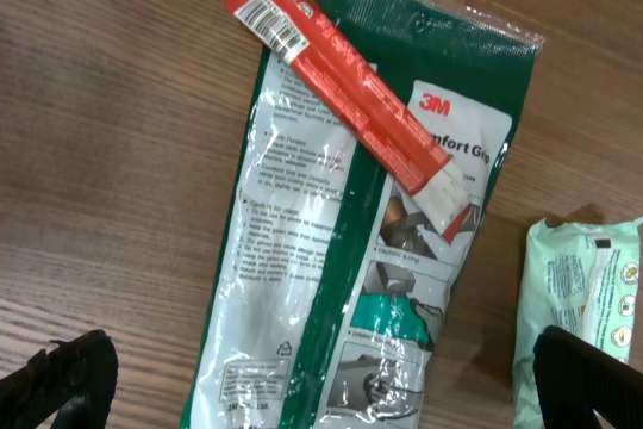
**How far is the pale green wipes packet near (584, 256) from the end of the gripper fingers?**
Approximately 17.5 centimetres.

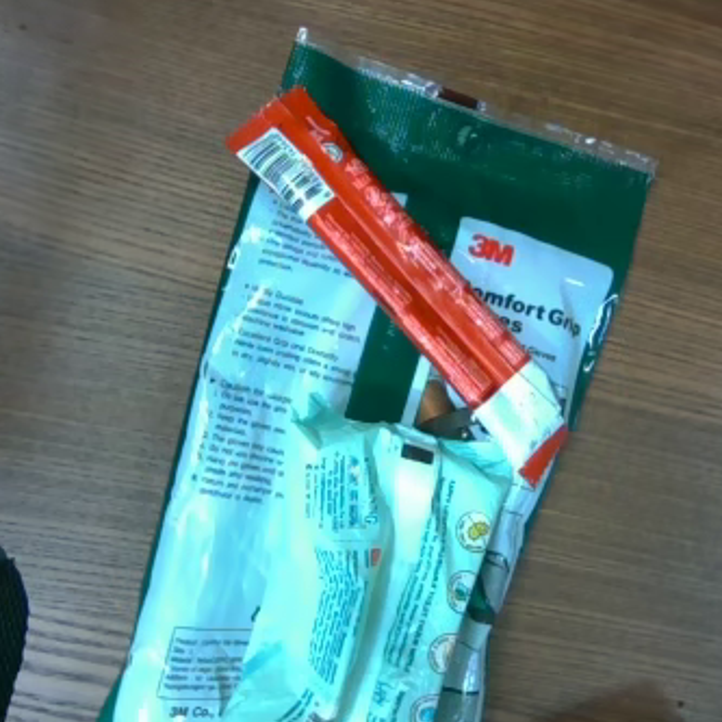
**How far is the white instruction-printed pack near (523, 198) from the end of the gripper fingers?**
Approximately 18.4 centimetres.

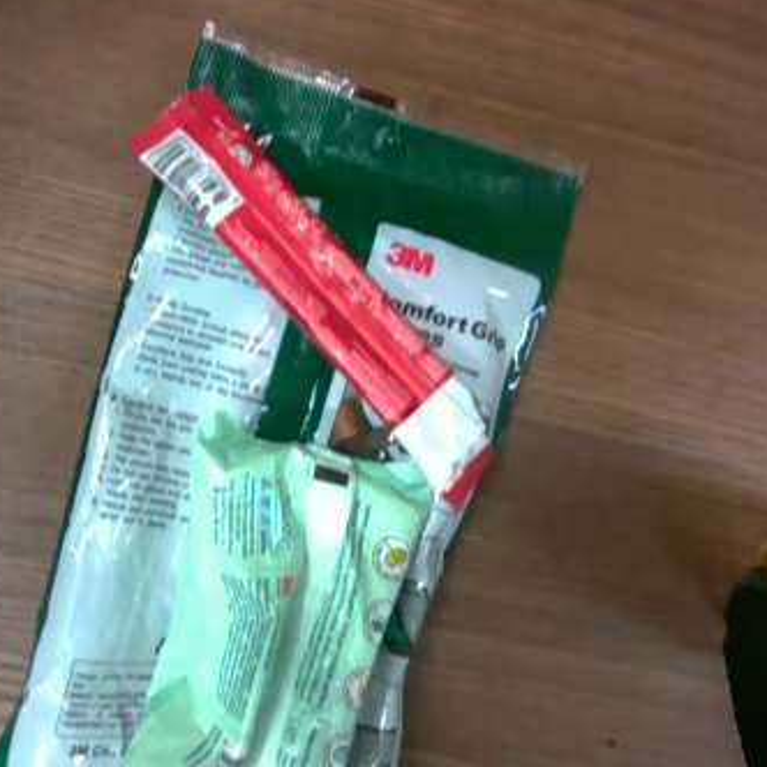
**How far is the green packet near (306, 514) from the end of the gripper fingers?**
Approximately 12.5 centimetres.

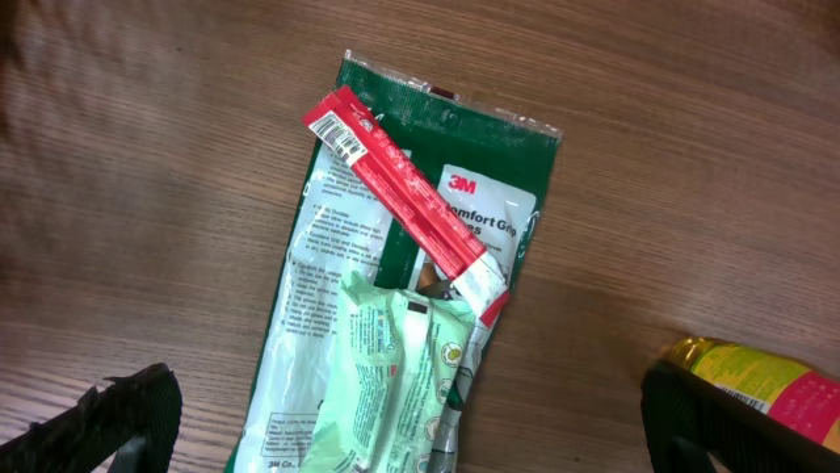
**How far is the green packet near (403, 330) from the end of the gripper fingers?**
Approximately 12.6 centimetres.

